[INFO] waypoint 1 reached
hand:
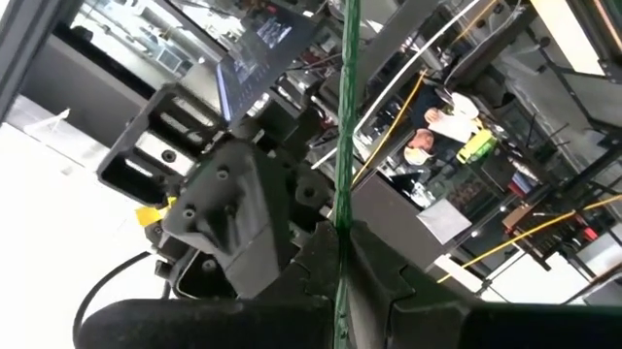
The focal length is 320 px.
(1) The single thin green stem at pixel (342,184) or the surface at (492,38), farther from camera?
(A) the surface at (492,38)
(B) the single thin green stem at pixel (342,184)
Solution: A
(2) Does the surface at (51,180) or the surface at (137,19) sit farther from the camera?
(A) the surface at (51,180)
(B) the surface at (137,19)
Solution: B
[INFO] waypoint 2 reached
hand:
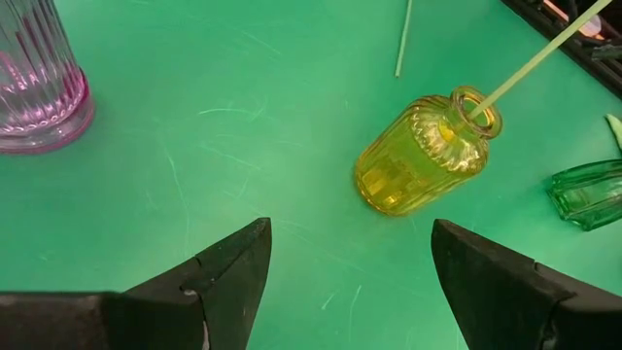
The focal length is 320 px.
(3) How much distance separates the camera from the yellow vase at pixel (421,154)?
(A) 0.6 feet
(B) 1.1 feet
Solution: A
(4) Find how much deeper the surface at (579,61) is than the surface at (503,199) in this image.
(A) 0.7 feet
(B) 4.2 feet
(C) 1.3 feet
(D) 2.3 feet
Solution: A
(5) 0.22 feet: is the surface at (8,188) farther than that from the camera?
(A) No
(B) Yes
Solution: B
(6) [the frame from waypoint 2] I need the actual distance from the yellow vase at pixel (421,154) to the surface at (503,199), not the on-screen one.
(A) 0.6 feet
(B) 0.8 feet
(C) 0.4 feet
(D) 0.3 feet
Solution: A
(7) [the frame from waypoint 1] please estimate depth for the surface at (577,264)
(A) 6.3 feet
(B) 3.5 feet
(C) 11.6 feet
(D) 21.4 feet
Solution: C
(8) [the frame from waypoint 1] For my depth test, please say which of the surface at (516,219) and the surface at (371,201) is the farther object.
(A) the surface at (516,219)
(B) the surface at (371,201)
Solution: B
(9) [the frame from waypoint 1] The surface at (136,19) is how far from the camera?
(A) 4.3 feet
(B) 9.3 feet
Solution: B
